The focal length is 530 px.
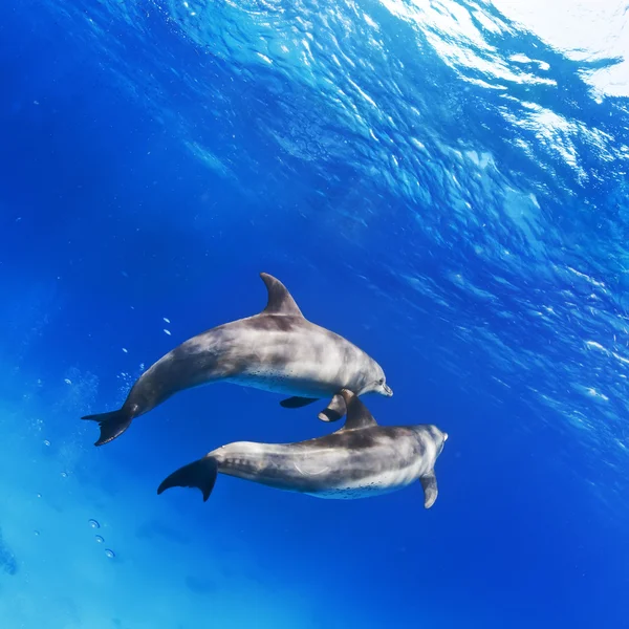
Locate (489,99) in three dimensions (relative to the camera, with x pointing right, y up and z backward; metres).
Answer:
(4.65, 5.75, -14.14)

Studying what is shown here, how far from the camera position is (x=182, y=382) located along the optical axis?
4711 millimetres

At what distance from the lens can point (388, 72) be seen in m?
16.1

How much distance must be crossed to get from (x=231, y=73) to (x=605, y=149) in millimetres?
15453

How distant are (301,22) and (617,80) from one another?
921 cm

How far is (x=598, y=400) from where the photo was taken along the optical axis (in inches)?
1094

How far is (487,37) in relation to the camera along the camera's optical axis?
12.2 metres

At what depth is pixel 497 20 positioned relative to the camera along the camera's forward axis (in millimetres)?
11703

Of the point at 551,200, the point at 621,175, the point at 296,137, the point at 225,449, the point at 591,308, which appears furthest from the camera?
the point at 296,137

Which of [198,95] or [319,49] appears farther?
[198,95]

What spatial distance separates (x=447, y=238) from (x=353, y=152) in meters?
5.22

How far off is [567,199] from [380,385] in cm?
1151

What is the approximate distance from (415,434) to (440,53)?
11.2 meters

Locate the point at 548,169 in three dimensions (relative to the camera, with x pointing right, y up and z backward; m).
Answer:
(6.50, 4.03, -14.70)

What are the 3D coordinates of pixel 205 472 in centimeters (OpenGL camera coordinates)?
(-91, -133, -446)

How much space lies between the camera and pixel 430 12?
12688 millimetres

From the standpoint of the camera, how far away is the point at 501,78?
13.2 meters

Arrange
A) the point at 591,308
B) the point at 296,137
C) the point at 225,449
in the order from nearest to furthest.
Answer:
1. the point at 225,449
2. the point at 591,308
3. the point at 296,137

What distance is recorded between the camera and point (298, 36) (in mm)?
16859

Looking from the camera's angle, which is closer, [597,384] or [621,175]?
[621,175]

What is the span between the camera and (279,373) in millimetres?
5336

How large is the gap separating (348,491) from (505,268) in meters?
17.4

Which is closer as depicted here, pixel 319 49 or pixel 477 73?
pixel 477 73
